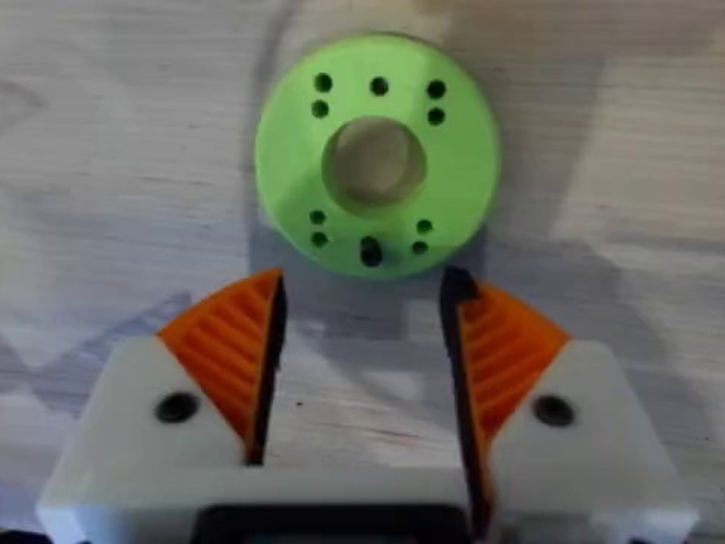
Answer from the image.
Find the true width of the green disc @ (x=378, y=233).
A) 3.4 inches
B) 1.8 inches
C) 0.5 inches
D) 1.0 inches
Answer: A
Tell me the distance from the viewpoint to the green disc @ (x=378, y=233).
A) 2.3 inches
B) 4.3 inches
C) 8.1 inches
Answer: C
